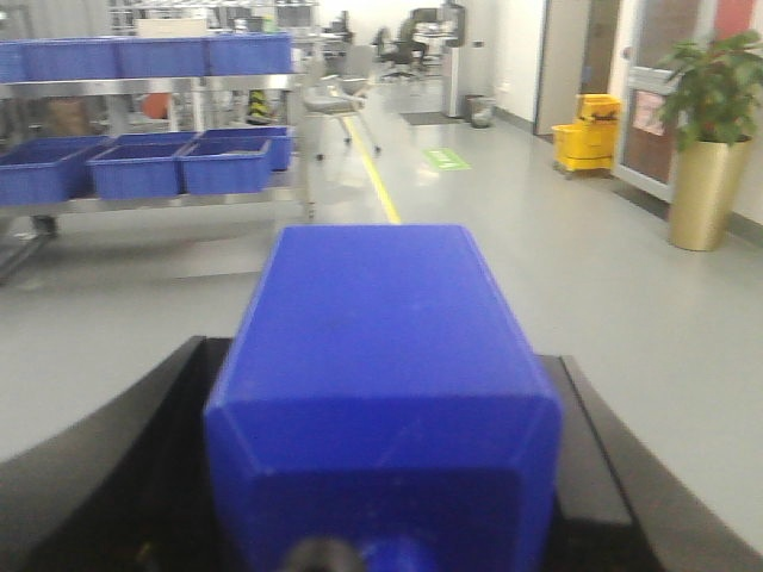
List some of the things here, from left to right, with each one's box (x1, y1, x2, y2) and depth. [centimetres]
- blue plastic bin: [0, 137, 110, 205]; 238.7 cm
- blue plastic bin: [21, 38, 119, 81]; 231.4 cm
- blue plastic bin: [88, 144, 185, 200]; 241.5 cm
- blue plastic bin: [116, 37, 206, 77]; 234.7 cm
- blue plastic bin: [179, 137, 271, 194]; 243.6 cm
- blue plastic bin: [206, 32, 292, 76]; 238.3 cm
- gold planter: [669, 141, 751, 250]; 274.7 cm

